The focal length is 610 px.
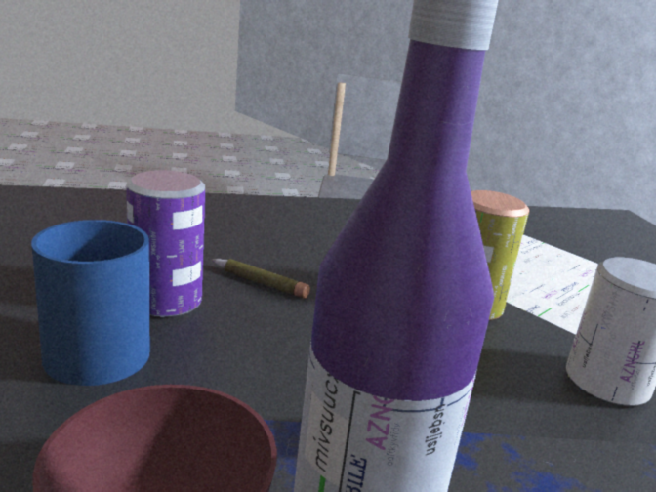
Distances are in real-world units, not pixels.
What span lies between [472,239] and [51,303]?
329 millimetres

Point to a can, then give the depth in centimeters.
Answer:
(627, 330), 48.4 centimeters

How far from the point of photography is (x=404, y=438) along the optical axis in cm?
25.3

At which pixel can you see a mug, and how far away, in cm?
(92, 300), 44.2 cm

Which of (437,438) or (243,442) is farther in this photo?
(243,442)

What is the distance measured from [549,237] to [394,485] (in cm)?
68.6

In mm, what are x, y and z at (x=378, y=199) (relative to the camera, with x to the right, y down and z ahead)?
(20, -18, 239)

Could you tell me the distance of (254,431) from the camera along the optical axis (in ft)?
1.248

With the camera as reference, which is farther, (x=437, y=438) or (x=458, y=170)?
(x=437, y=438)

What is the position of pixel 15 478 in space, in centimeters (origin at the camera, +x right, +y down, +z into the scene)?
(-19.0, 14.1, 38.3)

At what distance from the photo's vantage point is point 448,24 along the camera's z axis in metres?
0.210

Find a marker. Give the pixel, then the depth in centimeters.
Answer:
[265,277], 63.8 centimeters

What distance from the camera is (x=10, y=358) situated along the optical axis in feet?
1.609

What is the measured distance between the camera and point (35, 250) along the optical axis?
44.0 centimetres

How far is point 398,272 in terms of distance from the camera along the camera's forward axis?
231mm

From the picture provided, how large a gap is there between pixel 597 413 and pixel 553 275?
0.275m

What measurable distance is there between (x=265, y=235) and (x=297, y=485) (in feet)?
1.602

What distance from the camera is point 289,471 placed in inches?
16.07

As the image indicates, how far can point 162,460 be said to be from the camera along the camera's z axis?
39.4cm
